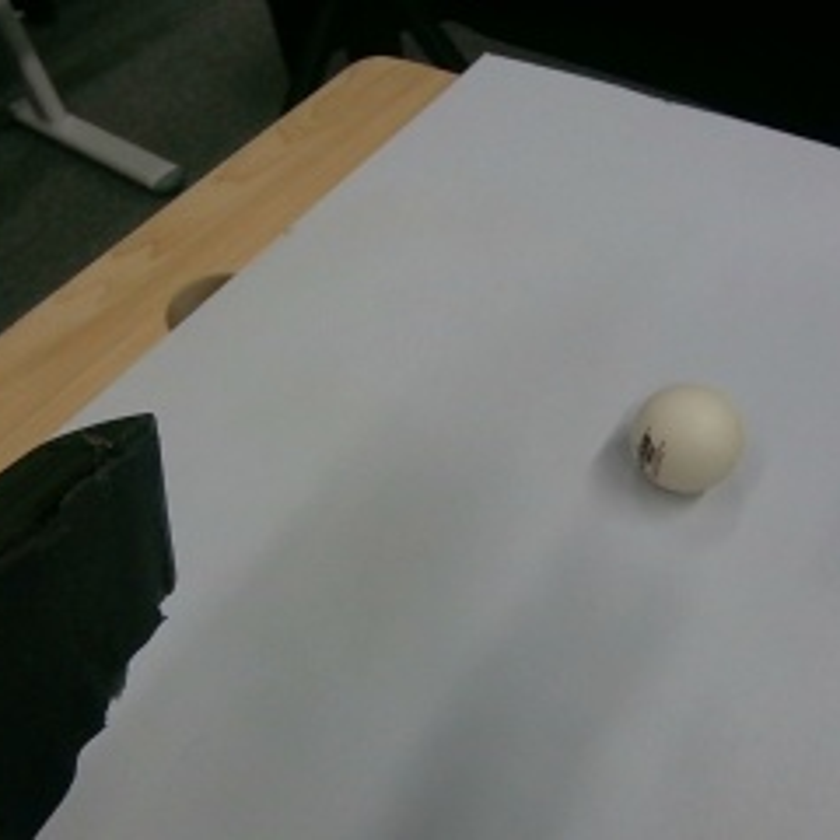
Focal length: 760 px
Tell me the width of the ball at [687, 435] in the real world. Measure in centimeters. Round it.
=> about 4 cm
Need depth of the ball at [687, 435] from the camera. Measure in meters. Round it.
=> about 0.26 m
